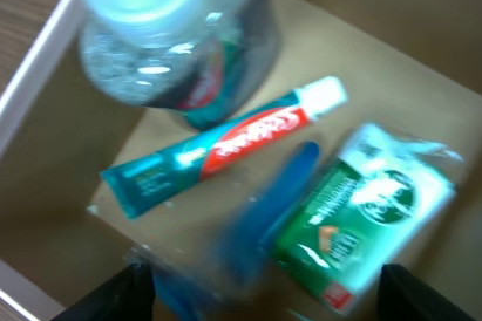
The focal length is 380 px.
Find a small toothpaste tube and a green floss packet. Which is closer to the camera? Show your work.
Small toothpaste tube: pixel (151, 178), depth ≈ 21.4 cm
Green floss packet: pixel (381, 192), depth ≈ 18.4 cm
Comparison: 18.4 < 21.4
Closer to the camera: green floss packet
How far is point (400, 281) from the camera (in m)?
0.08
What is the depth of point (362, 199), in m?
0.19
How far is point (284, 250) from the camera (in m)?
0.19
